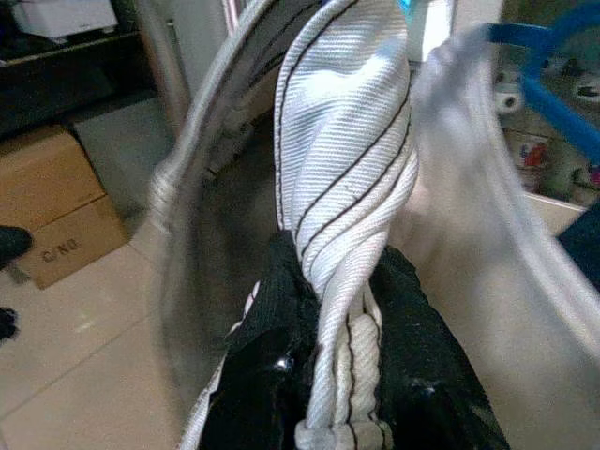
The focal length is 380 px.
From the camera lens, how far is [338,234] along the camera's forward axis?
0.068 m

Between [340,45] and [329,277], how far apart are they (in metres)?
0.043

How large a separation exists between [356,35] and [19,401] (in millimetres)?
1197

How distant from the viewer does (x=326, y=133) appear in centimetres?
7.1

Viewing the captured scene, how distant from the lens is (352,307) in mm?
65

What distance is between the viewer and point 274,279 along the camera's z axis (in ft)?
0.237

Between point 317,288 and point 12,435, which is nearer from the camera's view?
point 317,288

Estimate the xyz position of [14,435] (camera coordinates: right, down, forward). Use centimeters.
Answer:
(-65.9, 49.7, 86.3)

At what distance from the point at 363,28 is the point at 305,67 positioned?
1.3cm

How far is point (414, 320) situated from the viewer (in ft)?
0.212

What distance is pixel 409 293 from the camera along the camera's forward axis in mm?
72

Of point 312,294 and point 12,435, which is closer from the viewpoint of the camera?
point 312,294

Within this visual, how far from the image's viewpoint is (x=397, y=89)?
7.1cm

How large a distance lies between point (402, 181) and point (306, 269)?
0.024m

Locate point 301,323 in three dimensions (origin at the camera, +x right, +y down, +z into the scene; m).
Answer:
(0.000, 0.017, 0.063)

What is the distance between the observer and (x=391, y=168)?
69 millimetres

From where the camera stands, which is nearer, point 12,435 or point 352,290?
point 352,290

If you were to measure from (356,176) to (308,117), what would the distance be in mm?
17

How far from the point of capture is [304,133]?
0.077 meters

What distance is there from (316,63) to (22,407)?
3.866 feet

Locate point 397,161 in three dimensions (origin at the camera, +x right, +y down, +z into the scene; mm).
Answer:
(18, -11, 69)
